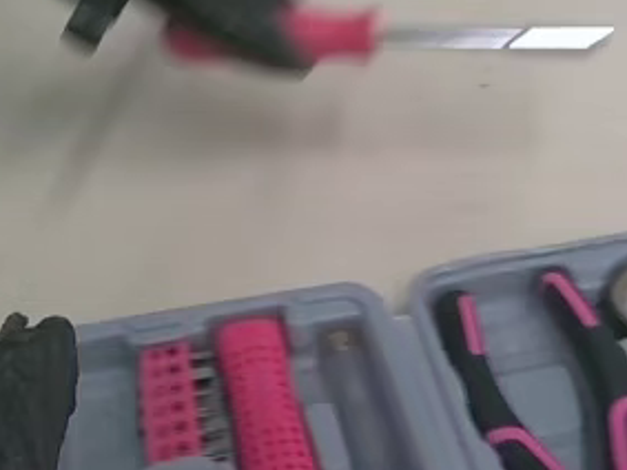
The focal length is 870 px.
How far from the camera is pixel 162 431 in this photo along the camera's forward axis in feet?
0.855

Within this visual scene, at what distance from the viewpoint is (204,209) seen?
13.83 inches

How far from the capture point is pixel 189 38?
339 mm

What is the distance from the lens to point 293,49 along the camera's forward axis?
334mm

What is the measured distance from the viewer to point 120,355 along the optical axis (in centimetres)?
28.7

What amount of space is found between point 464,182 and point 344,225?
56mm

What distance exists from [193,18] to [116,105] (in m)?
0.099

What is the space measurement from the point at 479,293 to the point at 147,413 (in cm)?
12.1

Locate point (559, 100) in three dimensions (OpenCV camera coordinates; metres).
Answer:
(0.113, -0.061, 0.404)

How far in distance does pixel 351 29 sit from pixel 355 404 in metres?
0.148

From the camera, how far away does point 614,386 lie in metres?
0.266

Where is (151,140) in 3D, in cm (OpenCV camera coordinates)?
(-7.1, -4.1, 38.5)

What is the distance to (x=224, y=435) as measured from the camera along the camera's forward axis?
26.3 cm

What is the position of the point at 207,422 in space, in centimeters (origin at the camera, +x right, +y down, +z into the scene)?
(-3.3, 5.8, 26.6)

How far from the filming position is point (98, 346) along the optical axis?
0.285 meters

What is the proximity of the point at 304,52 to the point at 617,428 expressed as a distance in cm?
17.7

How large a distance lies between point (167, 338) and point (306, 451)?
63 mm

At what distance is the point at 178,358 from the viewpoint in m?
0.280
